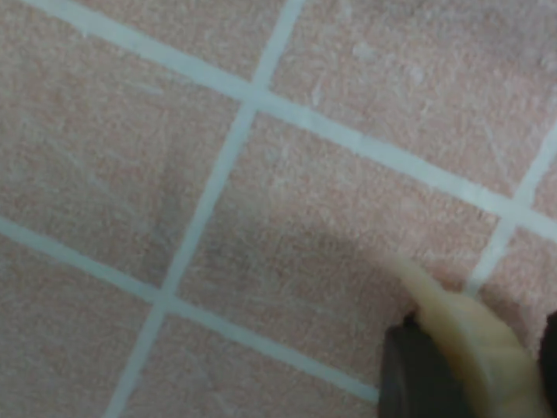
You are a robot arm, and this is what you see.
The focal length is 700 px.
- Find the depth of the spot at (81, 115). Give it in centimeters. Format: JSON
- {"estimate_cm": 11.8}
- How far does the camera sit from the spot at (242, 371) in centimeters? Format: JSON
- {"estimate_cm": 12.8}
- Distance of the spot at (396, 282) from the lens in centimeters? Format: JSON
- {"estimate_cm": 12.6}
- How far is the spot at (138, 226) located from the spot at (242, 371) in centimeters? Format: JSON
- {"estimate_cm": 3.3}
